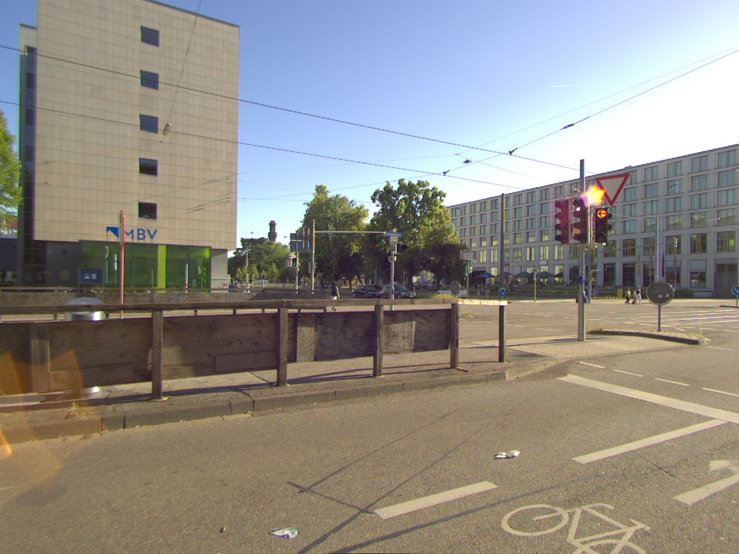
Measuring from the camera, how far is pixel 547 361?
26.9 feet

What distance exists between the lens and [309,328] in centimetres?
606

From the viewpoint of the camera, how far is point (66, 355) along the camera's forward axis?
4684 millimetres

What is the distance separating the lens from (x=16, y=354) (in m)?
4.49

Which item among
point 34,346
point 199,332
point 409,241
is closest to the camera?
point 34,346

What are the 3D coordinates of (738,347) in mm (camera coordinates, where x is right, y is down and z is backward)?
(8595, 1582, -10467)

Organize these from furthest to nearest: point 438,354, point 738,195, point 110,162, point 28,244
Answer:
1. point 738,195
2. point 28,244
3. point 110,162
4. point 438,354

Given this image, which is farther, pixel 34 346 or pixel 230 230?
pixel 230 230

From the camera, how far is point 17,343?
448 cm

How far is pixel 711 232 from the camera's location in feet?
237

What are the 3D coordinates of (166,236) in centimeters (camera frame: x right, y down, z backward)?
(-1628, -309, -3665)

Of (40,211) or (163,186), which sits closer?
(40,211)

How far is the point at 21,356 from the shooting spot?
14.8ft

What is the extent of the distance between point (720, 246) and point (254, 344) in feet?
285

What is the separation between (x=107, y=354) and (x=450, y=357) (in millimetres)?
4685

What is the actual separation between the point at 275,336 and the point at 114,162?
117 feet

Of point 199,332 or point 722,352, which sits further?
point 722,352

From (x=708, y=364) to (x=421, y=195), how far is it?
203 ft

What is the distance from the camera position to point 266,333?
572 cm

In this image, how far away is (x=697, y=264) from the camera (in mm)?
73678

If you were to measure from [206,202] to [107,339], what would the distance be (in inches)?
1405

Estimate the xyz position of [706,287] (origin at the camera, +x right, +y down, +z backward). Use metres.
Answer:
(53.95, 1.70, -72.08)

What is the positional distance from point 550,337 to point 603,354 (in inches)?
91.4
